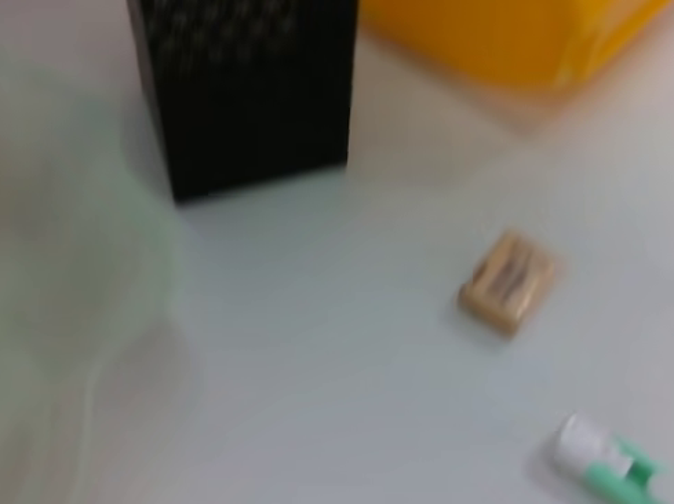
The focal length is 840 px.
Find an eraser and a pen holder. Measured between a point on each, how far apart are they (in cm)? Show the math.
Eraser: at (506, 281), depth ≈ 28.4 cm
Pen holder: at (243, 36), depth ≈ 27.0 cm
Difference across the image ≈ 11.9 cm
Depth difference = 28.4 - 27.0 = 1.4 cm
Distance = √(difference across the image² + depth difference²) = √(11.9² + 1.4²) = 12.0 cm
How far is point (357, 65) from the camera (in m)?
0.373
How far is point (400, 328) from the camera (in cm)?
28.7
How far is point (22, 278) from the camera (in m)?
0.298
